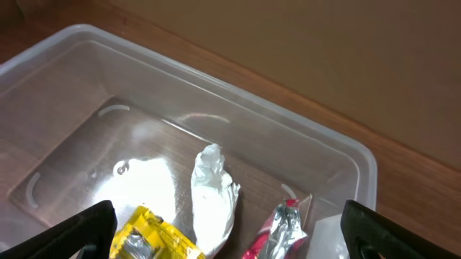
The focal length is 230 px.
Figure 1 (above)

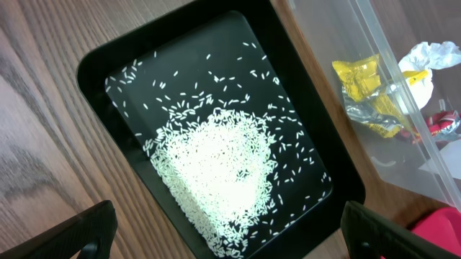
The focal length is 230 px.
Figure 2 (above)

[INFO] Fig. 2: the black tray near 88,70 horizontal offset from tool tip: 12 centimeters left
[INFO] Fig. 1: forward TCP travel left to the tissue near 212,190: 10 centimeters
